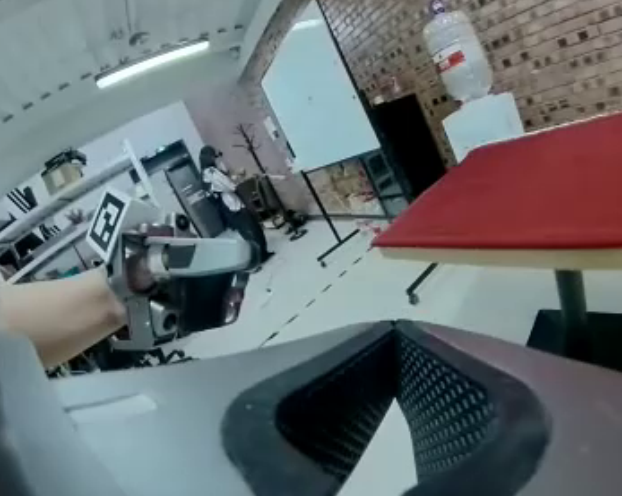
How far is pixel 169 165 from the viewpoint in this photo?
4.484m

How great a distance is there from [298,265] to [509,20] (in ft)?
9.075

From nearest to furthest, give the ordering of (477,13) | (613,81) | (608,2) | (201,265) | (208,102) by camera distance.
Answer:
1. (201,265)
2. (608,2)
3. (613,81)
4. (477,13)
5. (208,102)

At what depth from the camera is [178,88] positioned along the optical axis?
3.412m

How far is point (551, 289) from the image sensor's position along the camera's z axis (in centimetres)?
91.6

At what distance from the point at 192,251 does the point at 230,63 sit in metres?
4.424

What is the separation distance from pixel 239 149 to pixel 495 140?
4322mm

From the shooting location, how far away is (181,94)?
3.459 m

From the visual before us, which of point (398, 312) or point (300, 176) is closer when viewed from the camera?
point (398, 312)

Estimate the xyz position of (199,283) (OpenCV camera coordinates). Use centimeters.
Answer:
(-11.4, 3.8, 28.9)

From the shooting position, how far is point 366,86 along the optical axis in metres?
1.891

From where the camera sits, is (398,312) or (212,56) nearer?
(398,312)

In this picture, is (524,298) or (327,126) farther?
(327,126)

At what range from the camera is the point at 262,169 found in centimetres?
378.5

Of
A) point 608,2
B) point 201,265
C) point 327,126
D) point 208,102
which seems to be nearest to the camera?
point 201,265

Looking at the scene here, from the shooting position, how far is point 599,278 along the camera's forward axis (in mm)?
751

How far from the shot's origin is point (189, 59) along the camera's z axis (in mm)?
3336

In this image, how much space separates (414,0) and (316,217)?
3.320 meters

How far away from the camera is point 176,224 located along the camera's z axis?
319mm

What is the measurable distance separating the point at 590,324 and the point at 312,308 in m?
1.739

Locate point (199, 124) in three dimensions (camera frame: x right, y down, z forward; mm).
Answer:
(-1958, -1958, 4346)

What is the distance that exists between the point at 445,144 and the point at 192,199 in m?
4.330

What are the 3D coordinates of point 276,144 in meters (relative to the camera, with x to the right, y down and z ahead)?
(-0.560, -1.516, 3.958)
